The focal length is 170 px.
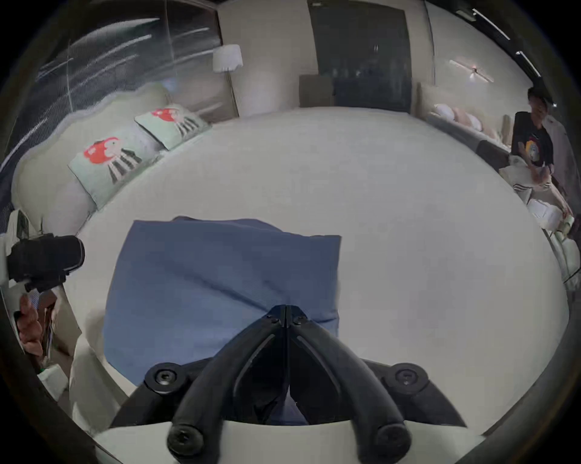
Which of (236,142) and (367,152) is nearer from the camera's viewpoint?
(367,152)

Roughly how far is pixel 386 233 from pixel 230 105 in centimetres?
287.9

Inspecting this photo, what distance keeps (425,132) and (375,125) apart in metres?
0.24

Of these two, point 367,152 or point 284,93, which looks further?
point 284,93

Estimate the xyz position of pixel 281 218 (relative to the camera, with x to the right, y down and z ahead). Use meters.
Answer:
(-0.011, -0.017, 0.202)

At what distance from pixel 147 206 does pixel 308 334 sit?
1.351ft

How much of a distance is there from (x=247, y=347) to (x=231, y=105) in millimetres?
2961

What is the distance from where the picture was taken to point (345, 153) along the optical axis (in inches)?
12.45

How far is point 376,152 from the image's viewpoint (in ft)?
1.03

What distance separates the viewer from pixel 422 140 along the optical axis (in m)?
0.39

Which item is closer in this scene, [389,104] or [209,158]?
[209,158]

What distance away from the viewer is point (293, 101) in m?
2.11

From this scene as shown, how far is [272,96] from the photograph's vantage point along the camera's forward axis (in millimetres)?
2088

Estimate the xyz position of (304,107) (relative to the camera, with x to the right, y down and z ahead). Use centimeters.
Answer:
(14.8, -135.2, 152.3)

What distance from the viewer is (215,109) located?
1.77m

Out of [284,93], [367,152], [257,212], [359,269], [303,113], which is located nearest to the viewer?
[359,269]

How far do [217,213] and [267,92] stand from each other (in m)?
2.80

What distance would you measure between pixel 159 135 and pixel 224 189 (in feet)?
3.10

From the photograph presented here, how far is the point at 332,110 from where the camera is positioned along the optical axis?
829 mm

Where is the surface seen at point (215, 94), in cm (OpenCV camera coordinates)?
(-101.1, -188.8, 168.6)

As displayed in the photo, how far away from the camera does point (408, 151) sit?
0.32 meters

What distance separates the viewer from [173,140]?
766mm

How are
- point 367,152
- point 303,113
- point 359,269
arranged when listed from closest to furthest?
point 359,269 < point 367,152 < point 303,113
